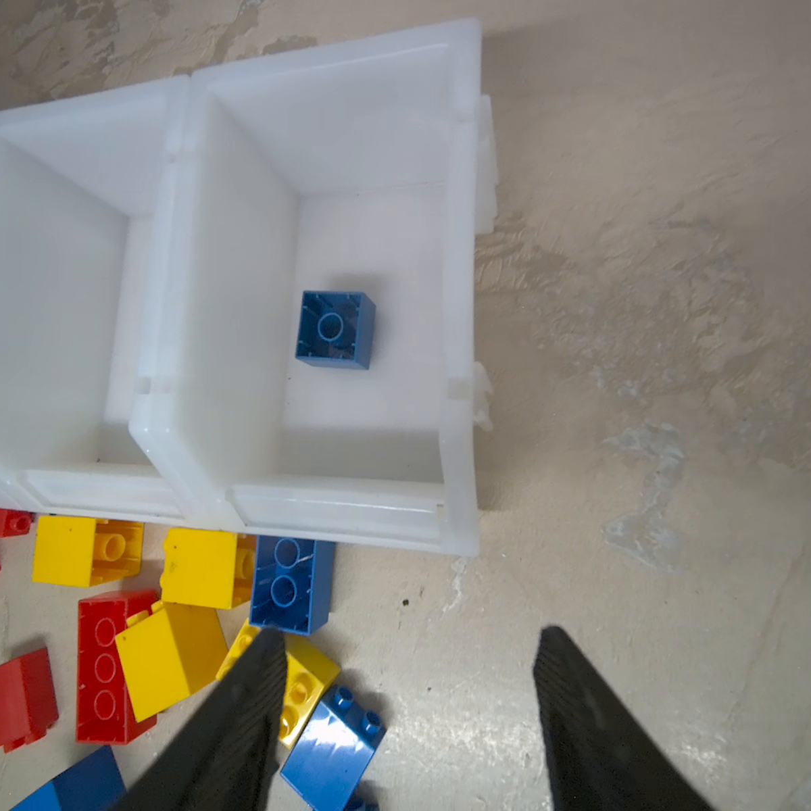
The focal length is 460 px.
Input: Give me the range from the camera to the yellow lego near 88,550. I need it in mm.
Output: 234mm
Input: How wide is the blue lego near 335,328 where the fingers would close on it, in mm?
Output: 36mm
